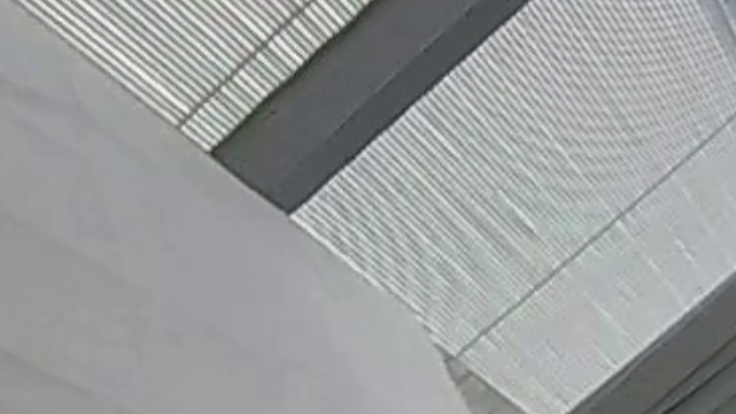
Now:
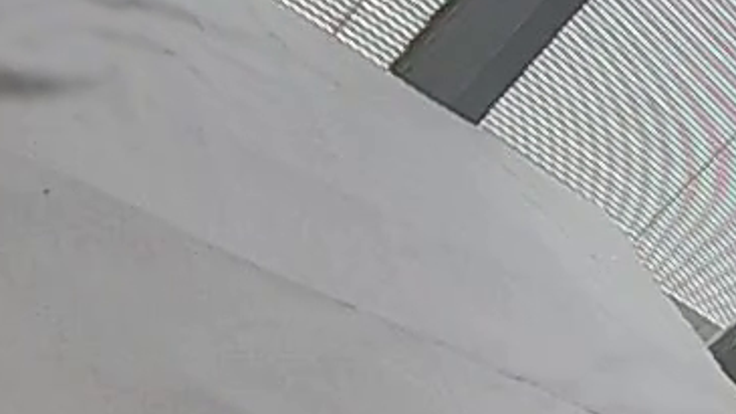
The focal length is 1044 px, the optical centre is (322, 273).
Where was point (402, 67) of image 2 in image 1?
[223, 148]
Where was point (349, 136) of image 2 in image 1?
[135, 212]
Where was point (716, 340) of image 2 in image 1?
out of view
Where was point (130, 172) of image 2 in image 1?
out of view
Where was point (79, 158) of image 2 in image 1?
out of view
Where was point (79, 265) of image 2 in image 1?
out of view
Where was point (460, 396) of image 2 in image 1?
out of view
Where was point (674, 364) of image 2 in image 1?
out of view
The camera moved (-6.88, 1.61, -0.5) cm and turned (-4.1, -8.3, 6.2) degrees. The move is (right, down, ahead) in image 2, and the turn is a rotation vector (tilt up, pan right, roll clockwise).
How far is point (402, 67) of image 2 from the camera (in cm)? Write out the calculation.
In image 1: (223, 148)
Lens distortion: small
Corrected for the turn = (223, 148) rotated by (4.1, 8.3, -6.2) degrees = (357, 75)
Shift in x = 357 - 402 = -45 px
Pixels from centre = 357 - 322 = 35 px
Depth = (focal length * move right - pixels from centre * move ahead) / shift = (1044 * (-6.88) - 35 * (-0.5)) / (-45) = (-7182.72 - (-17.5)) / (-45) = -7165.22 / (-45) = 159.2 cm
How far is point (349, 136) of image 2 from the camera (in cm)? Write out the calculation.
In image 1: (135, 212)
Lens distortion: small
Corrected for the turn = (135, 212) rotated by (4.1, 8.3, -6.2) degrees = (278, 150)
Shift in x = 278 - 349 = -71 px
Pixels from centre = 278 - 322 = -44 px
Depth = (focal length * move right - pixels from centre * move ahead) / shift = (1044 * (-6.88) - (-44) * (-0.5)) / (-71) = (-7182.72 - 22) / (-71) = -7204.72 / (-71) = 101.5 cm
